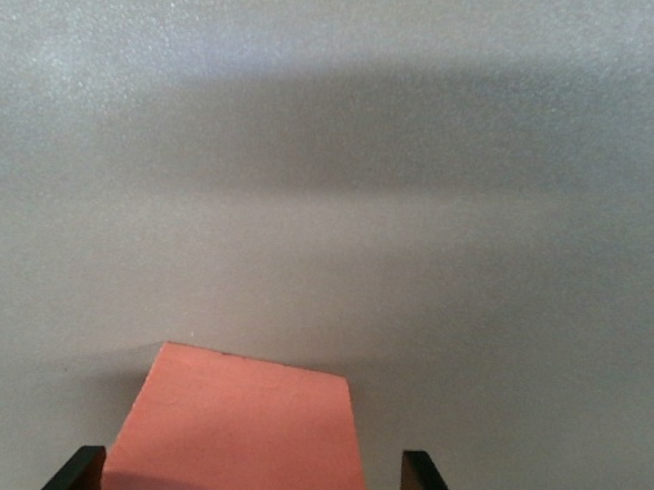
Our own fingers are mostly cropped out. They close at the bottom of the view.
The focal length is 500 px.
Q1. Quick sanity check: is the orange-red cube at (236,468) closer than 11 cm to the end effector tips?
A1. Yes.

